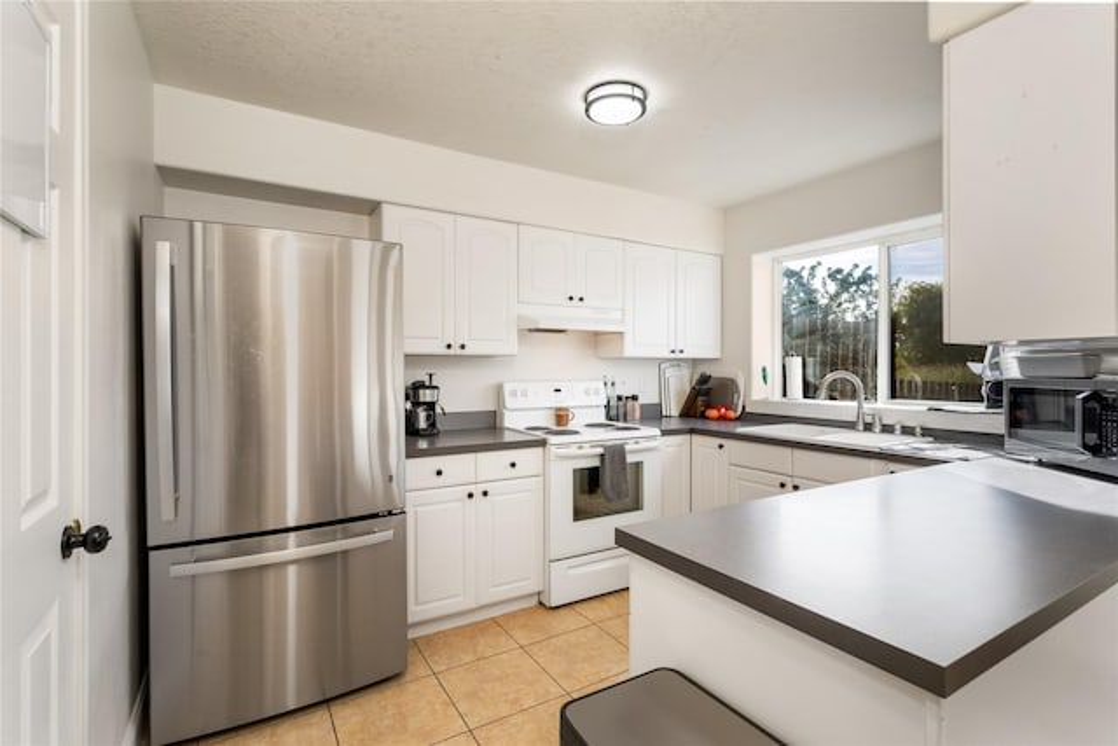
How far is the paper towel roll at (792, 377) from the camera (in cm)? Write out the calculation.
Endpoints: (793, 355), (794, 400)
Real span: about 31.3 cm
Span in the image = sqrt((794 - 793)^2 + (400 - 355)^2) = 45 px
Focal length: about 530 px
Distance from the camera = focal length * real span / span in the image = 530 * 31.3 / 45 = 368.6 cm
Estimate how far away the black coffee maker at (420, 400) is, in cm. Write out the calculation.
Endpoints: (428, 373), (429, 436)
Real span: about 34.1 cm
Span in the image = sqrt((429 - 428)^2 + (436 - 373)^2) = 63 px
Distance from the camera = focal length * real span / span in the image = 530 * 34.1 / 63 = 286.9 cm
